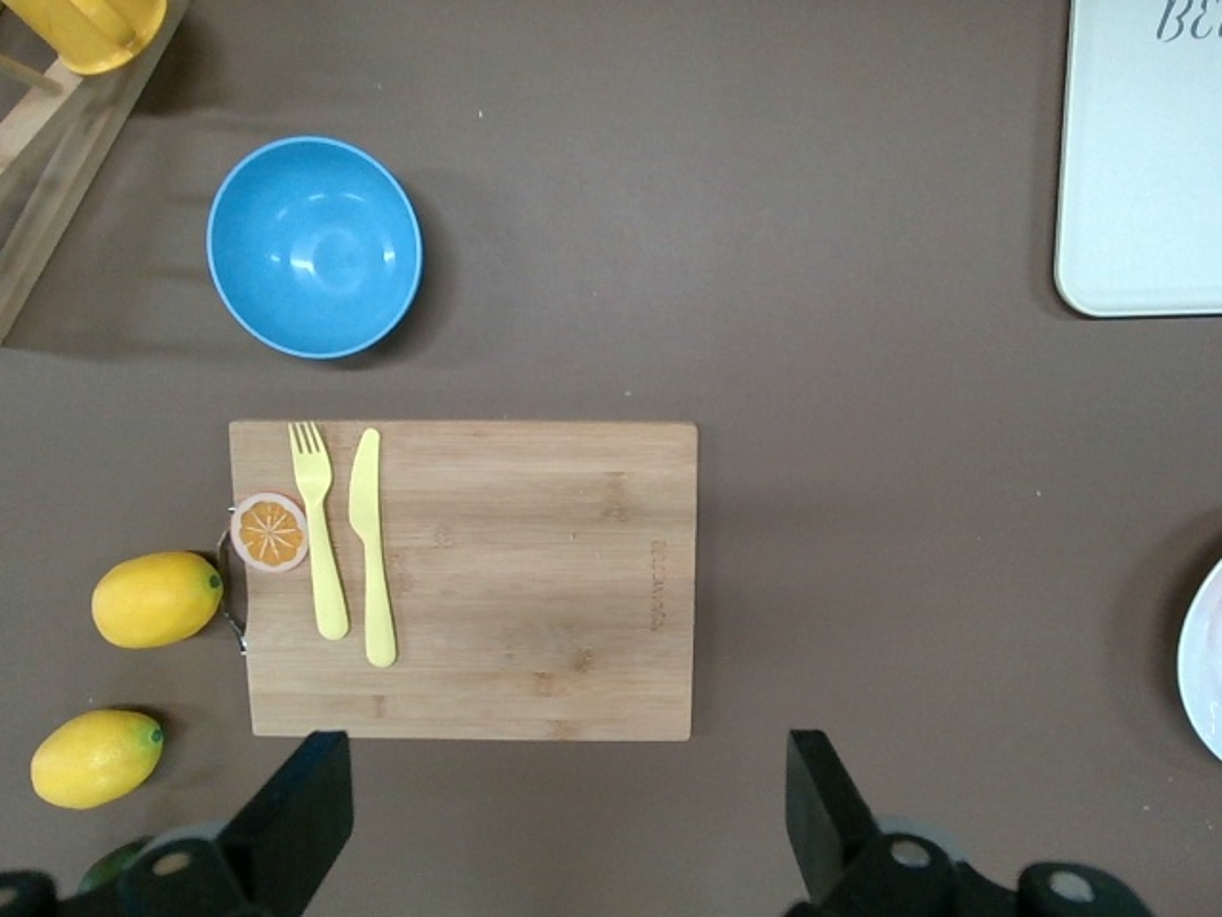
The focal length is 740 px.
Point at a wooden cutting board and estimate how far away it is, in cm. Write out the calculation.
Location: (541, 539)
Edge pixels: (245, 578), (693, 582)
Size in pixels = √((693 - 245)² + (582 - 578)²) = 448 px
Real size ≈ 32.9 cm
Distance = focal length × real size / size in pixels = 740 × 32.9 / 448 = 54.3 cm
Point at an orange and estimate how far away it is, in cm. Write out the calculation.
Location: (270, 524)
Edge pixels: (269, 493), (269, 570)
Size in pixels = 570 - 493 = 77 px
Real size ≈ 5.7 cm
Distance = focal length × real size / size in pixels = 740 × 5.7 / 77 = 54.8 cm
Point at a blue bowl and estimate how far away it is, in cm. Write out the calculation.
Location: (316, 253)
Edge pixels: (315, 136), (315, 358)
Size in pixels = 358 - 136 = 222 px
Real size ≈ 13.8 cm
Distance = focal length × real size / size in pixels = 740 × 13.8 / 222 = 46.0 cm
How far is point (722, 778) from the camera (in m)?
0.57
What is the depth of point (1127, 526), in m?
0.54
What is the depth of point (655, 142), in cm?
50.5
